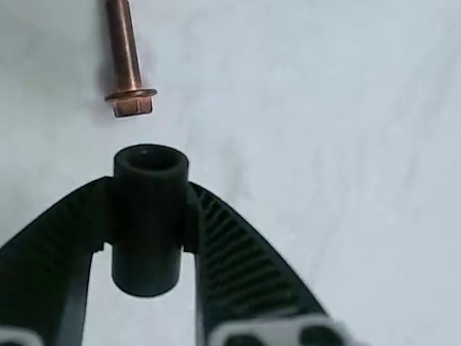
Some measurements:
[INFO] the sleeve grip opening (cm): 2.1
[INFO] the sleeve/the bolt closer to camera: sleeve
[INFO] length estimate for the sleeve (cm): 4.4
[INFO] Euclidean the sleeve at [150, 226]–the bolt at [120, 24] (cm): 8.8
